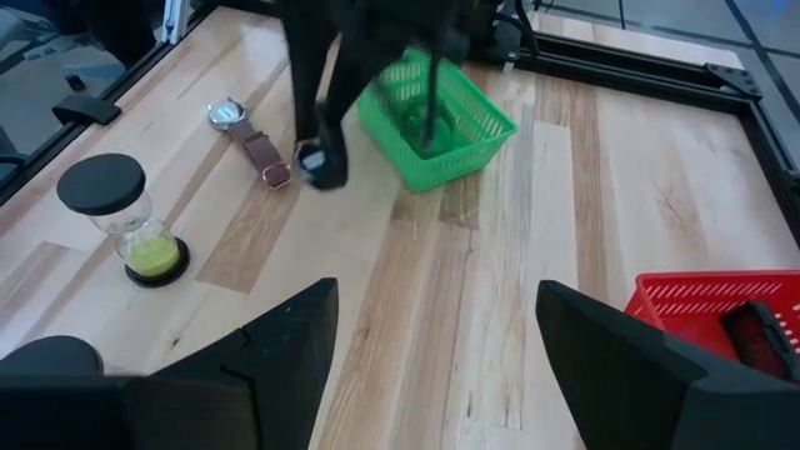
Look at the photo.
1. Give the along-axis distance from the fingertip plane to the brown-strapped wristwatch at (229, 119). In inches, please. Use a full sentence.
Along the tool axis, the brown-strapped wristwatch at (229, 119) sits beyond the tool tip by 13.3 in.
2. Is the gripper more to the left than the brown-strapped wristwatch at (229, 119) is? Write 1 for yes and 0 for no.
0
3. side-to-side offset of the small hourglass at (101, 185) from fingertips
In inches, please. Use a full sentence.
The arm's lateral step to align the jaws with the small hourglass at (101, 185) is 7.6 in to the left.
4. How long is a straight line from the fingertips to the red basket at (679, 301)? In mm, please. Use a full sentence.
Measured at the fingertips, my distance to the red basket at (679, 301) is 304 mm.
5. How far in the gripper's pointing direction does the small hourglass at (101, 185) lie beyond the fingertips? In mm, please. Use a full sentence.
To be level with the small hourglass at (101, 185), the gripper must still advance 142 mm.
